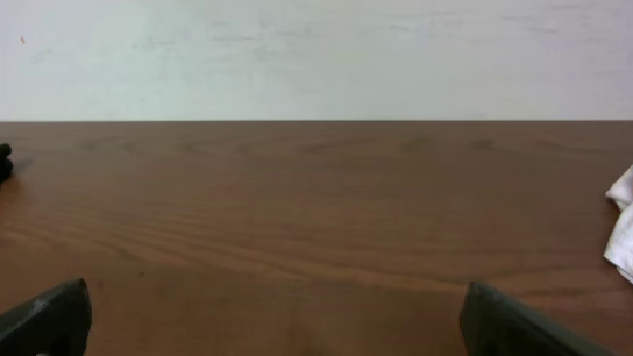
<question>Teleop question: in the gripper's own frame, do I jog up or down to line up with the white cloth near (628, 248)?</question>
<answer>down</answer>
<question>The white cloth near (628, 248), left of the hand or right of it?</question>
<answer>right</answer>
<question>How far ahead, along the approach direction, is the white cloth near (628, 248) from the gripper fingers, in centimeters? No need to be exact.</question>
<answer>17</answer>
